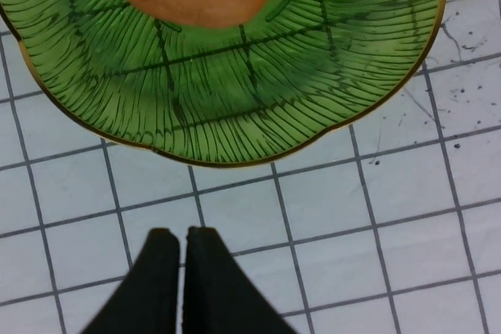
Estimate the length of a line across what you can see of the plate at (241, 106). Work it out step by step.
True size ≈ 21.8 cm
Edges: (15, 35), (435, 35)
Size in pixels = 435 − 15 = 420 px
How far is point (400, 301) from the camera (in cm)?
31.9
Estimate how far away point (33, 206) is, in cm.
33.5
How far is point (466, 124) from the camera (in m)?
0.316
